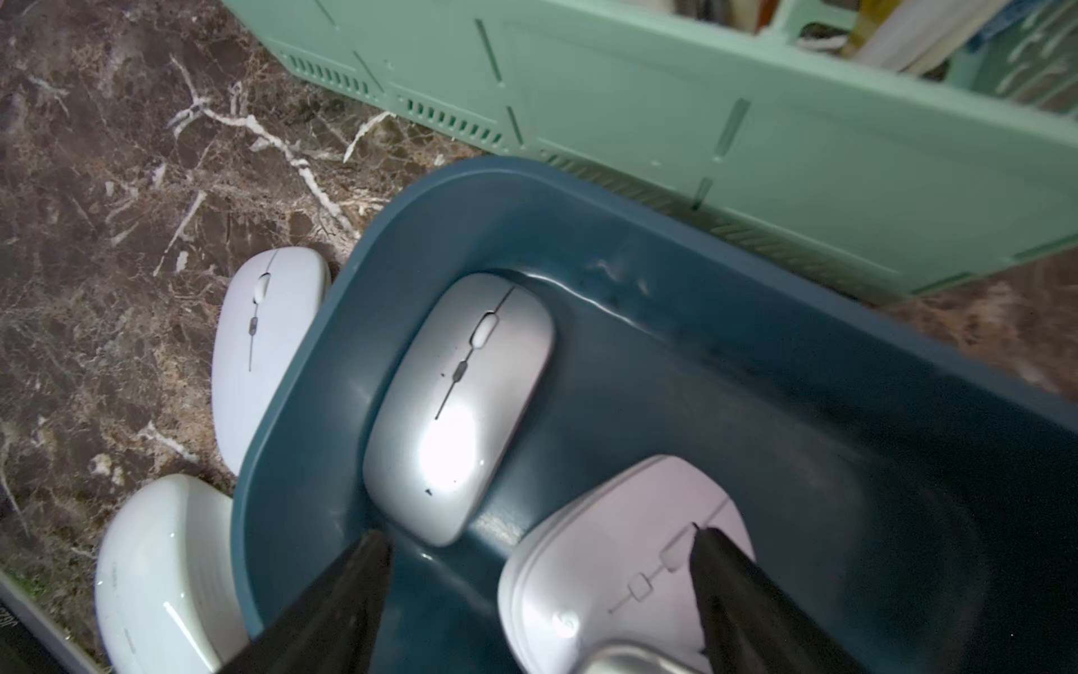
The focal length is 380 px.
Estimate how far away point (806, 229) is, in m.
0.130
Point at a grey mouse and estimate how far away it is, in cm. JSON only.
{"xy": [473, 363], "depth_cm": 15.3}
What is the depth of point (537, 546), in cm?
14.2
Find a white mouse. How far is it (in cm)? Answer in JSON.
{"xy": [278, 286], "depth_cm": 18.2}
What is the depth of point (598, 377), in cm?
16.9
